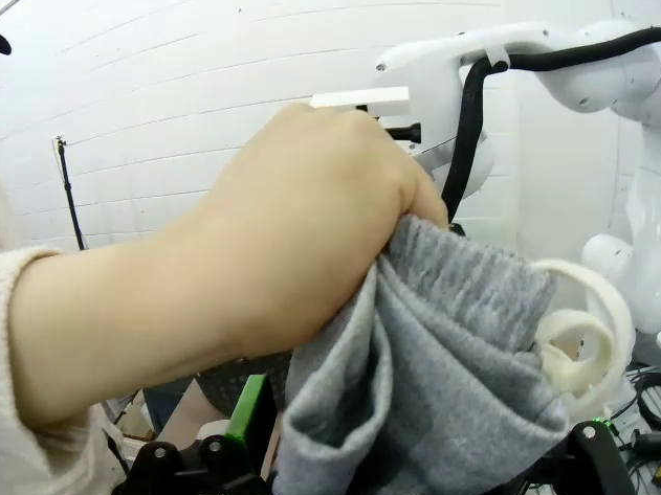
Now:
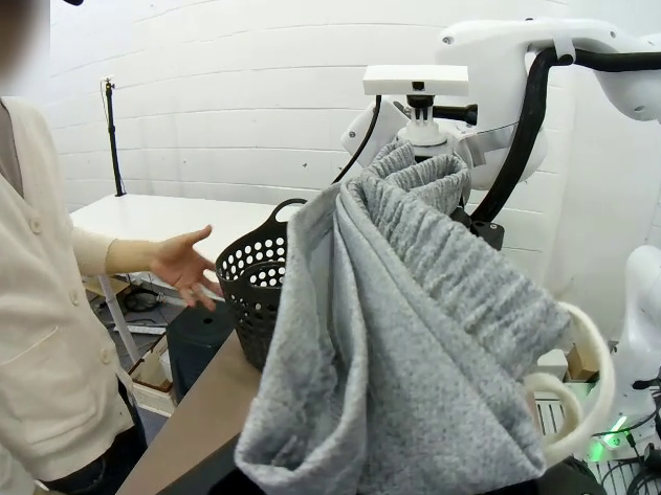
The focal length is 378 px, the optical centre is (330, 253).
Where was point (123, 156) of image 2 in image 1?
[81, 212]
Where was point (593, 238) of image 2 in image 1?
[554, 233]
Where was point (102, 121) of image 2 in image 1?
[57, 180]
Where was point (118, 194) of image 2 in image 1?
[81, 249]
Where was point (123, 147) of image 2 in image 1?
[80, 203]
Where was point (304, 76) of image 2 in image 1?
[248, 114]
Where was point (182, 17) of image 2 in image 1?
[125, 67]
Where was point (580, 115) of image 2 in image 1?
[525, 115]
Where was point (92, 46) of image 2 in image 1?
[42, 104]
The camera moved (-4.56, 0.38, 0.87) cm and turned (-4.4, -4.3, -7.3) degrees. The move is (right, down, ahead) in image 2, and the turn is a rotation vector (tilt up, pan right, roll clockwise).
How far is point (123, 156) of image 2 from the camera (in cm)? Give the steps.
Match in image 1: (81, 212)
Lens distortion: too large to triangulate
Depth by eye ≈ 190.8 cm
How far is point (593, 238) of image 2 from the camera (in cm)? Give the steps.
Match in image 1: (554, 233)
Lens distortion: too large to triangulate
Depth by eye ≈ 143.9 cm
